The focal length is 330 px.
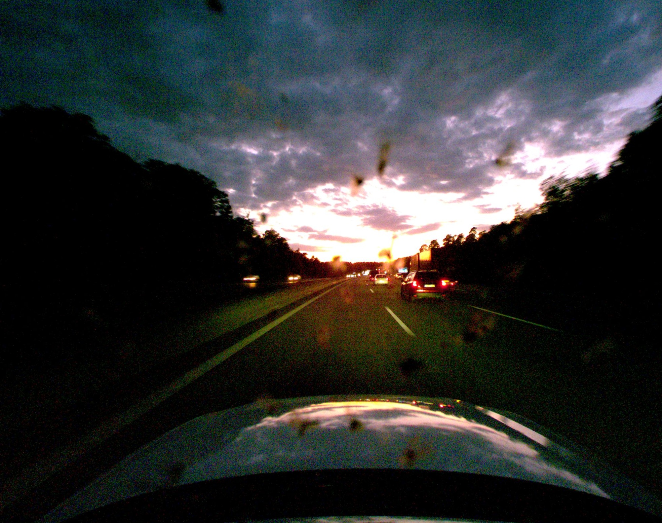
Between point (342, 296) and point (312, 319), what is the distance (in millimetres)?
10602

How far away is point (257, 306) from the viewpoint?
39.6 ft

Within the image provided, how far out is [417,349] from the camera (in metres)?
6.38

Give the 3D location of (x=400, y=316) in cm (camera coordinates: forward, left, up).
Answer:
(1134, -247, -190)

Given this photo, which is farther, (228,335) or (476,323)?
(476,323)

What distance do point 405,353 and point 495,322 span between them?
4.95 metres

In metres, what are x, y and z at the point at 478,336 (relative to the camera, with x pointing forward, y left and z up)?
(7.54, -3.51, -1.76)

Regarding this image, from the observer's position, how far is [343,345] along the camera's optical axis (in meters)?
6.92

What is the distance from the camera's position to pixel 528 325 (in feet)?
29.2

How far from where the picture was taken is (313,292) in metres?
26.1

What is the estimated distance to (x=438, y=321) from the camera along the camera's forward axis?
393 inches

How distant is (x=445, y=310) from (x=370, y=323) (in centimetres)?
433

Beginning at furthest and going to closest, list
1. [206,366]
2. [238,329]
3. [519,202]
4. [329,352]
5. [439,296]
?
[519,202] → [439,296] → [238,329] → [329,352] → [206,366]

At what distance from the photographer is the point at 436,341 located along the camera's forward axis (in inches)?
277

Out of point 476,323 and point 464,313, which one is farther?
point 464,313

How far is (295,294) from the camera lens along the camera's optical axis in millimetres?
19603

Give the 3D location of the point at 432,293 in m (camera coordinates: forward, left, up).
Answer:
(14.51, -4.59, -1.44)

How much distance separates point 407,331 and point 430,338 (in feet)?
3.05

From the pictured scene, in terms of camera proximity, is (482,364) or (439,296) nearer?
(482,364)

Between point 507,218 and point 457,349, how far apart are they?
73752 millimetres

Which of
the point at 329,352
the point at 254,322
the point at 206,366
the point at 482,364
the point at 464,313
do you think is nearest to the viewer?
the point at 482,364

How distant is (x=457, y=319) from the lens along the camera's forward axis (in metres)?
10.3

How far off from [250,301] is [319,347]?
17.3 feet
